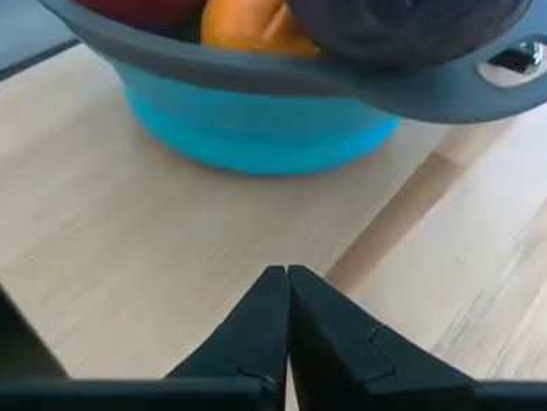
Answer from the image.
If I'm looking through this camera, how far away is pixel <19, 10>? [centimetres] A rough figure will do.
198 cm

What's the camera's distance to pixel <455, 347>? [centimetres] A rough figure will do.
22 cm

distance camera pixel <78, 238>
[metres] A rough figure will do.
0.24 m

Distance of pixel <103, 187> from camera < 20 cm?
Nope

